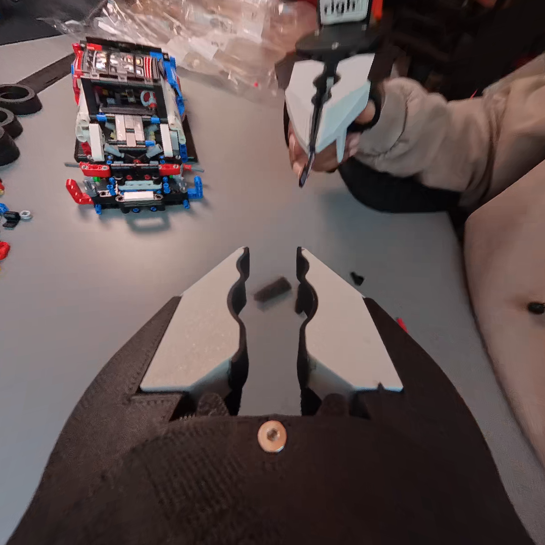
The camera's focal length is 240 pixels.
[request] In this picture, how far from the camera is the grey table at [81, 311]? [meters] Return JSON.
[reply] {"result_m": 0.186}
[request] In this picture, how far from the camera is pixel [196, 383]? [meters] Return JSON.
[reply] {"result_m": 0.064}
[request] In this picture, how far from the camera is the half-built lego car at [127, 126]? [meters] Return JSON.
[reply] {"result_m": 0.237}
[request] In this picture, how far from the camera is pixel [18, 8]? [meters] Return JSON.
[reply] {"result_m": 0.345}
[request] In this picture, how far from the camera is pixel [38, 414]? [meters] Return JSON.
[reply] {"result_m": 0.150}
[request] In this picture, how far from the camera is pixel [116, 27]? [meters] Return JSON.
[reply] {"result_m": 0.381}
